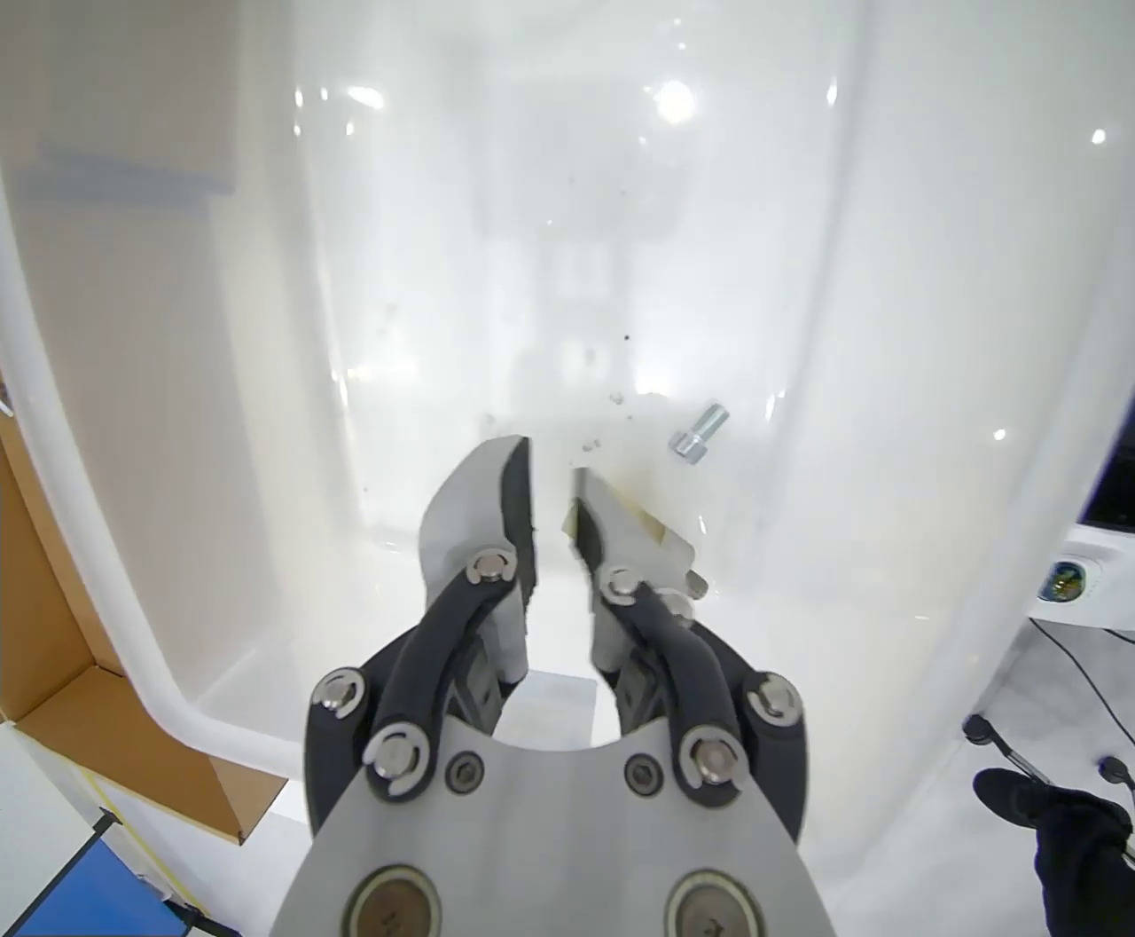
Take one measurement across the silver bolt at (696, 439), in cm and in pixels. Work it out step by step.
True size ~ 2.3 cm
Opposite edges: (678, 456), (728, 412)
Apparent size = sqrt((728 - 678)**2 + (456 - 412)**2) = 67 px
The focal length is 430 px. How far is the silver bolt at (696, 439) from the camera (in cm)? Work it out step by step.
Depth = focal length * true size / apparent size = 430 * 2.3 / 67 = 14.8 cm
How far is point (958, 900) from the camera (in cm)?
106.1
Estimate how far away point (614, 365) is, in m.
0.150
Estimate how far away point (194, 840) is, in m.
2.078
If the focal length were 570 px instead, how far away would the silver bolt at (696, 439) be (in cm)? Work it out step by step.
Depth = focal length * true size / apparent size = 570 * 2.3 / 67 = 19.6 cm
